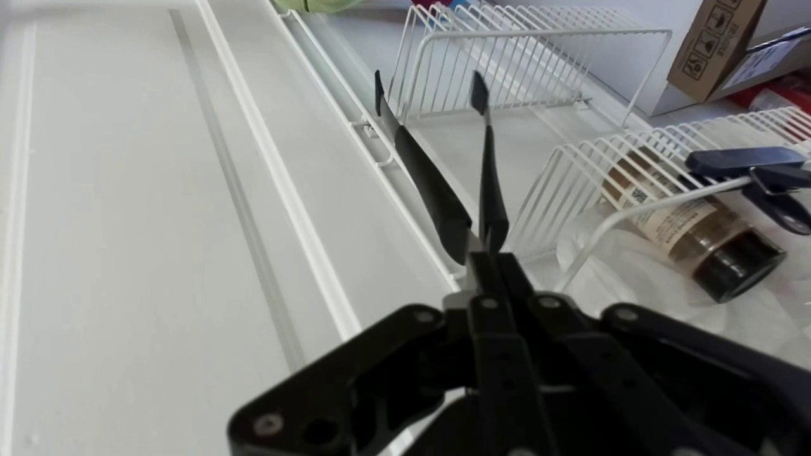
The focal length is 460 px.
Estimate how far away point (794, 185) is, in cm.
25.1
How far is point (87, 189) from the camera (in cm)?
33.5
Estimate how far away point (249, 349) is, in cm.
27.2
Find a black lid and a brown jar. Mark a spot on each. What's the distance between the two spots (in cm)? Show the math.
Black lid: pixel (747, 257), depth ≈ 25.3 cm
Brown jar: pixel (722, 252), depth ≈ 25.8 cm
Difference across the image ≈ 1.0 cm
Depth difference = 25.8 - 25.3 = 0.5 cm
Total distance = √(difference across the image² + depth difference²) = √(1.0² + 0.5²) = 1.1 cm
